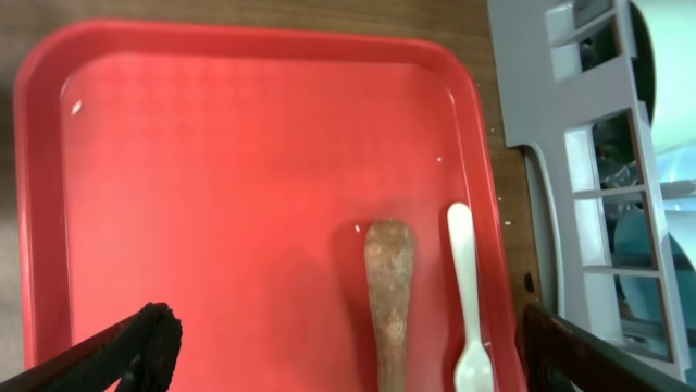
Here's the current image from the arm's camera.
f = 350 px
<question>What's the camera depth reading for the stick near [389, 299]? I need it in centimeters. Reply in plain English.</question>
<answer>Around 22.6 centimeters.</answer>
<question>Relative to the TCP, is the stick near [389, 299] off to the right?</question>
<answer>yes</answer>
